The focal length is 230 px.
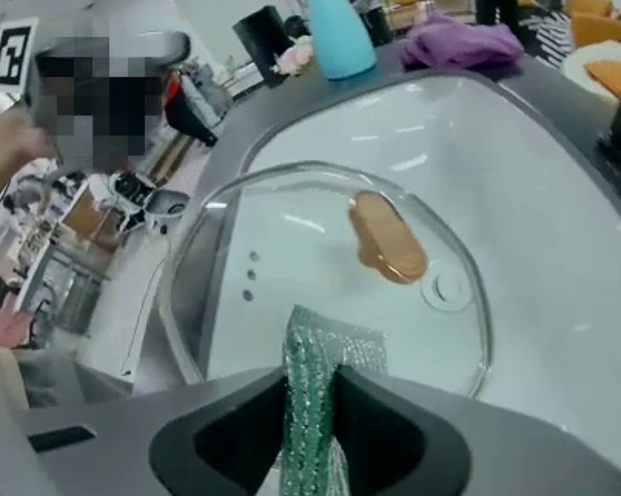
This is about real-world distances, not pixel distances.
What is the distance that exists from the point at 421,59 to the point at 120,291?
270.2cm

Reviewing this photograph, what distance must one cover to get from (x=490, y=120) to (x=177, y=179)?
128.09 inches

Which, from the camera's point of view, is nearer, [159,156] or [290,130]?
[290,130]

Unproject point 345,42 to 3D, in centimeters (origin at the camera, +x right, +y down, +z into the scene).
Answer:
(4.6, -28.0, 25.4)

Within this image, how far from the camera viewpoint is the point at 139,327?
1532 millimetres

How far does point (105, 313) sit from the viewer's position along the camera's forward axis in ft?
6.120

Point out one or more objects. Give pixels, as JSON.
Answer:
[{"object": "knob", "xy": [382, 241]}, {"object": "lid", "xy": [287, 250]}]

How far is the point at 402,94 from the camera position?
0.786ft

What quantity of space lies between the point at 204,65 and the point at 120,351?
3.927 metres

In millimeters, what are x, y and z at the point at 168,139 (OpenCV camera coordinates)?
(-2241, -1720, 3180)

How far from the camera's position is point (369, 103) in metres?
0.257

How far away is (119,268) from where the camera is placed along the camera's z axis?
84.90 inches

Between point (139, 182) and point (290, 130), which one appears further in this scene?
point (139, 182)

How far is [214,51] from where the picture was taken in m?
3.041

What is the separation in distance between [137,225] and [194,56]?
10.018 feet

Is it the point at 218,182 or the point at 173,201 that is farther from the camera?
the point at 173,201

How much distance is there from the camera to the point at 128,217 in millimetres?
2109

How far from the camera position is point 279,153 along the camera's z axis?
283mm
